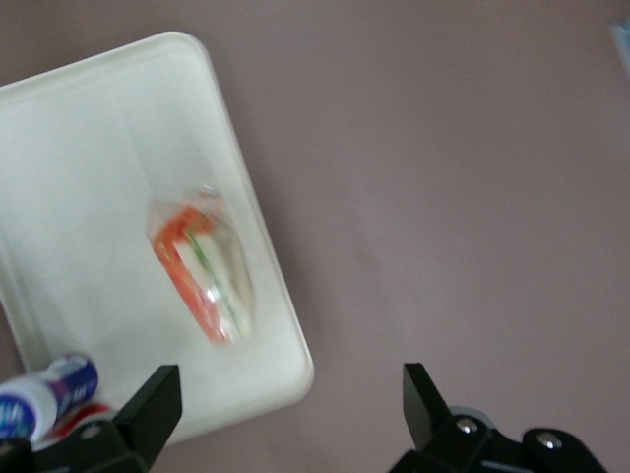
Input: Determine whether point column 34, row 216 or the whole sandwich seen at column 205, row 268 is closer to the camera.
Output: the whole sandwich seen at column 205, row 268
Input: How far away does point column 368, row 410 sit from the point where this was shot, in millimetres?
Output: 387 mm
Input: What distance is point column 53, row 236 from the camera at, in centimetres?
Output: 37.5 cm
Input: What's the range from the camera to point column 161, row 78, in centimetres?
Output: 37.5 cm
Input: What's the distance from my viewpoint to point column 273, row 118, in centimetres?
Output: 38.0 cm
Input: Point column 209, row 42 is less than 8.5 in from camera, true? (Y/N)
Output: N
